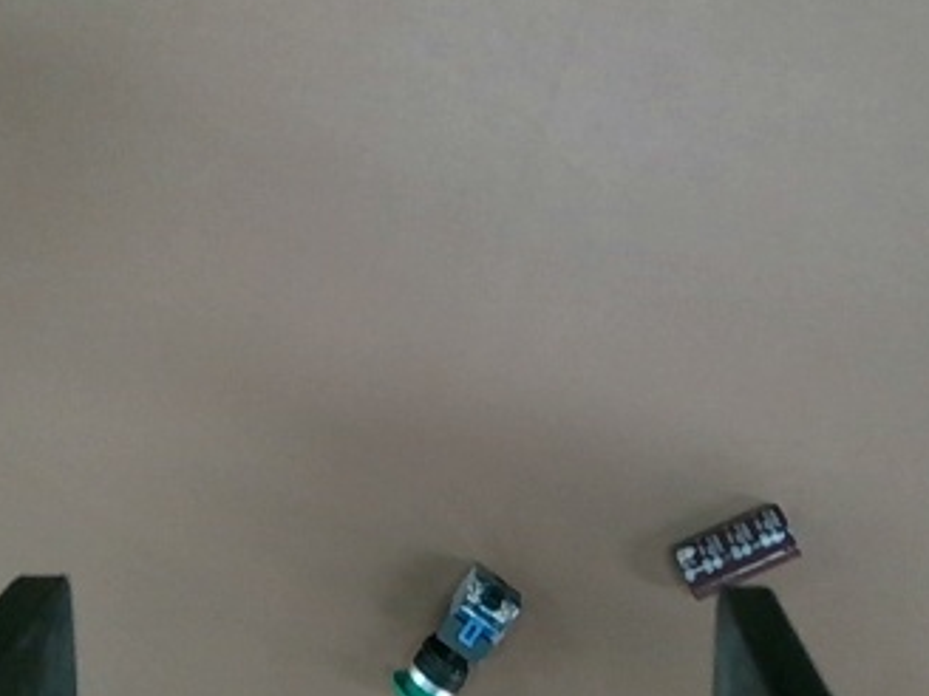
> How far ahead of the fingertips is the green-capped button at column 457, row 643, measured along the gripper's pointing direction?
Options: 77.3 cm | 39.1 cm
39.1 cm
